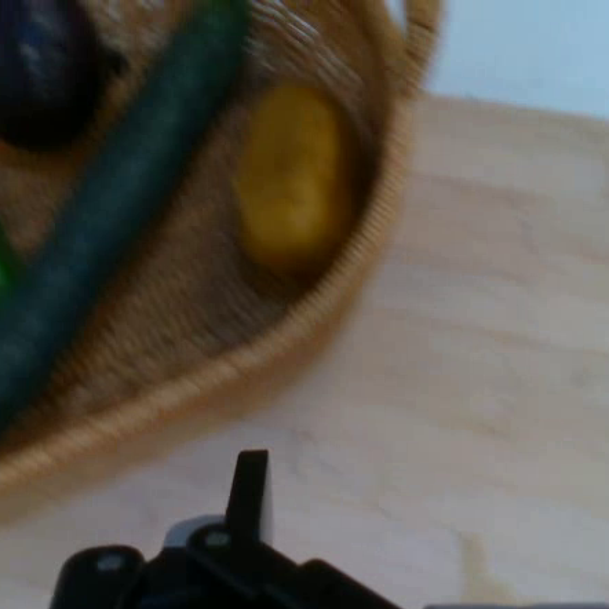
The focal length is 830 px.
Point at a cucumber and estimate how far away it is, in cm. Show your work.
Position in the image: (62, 288)
Opposite edges: (26, 270), (89, 313)
Size in the image = √((89 - 26)² + (313 - 270)²) = 76 px
True size ≈ 3.2 cm
Distance = focal length · true size / size in the image = 830 · 3.2 / 76 = 34.9 cm
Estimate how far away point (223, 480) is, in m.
0.38
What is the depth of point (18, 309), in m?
0.36
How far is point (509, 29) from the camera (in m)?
0.43
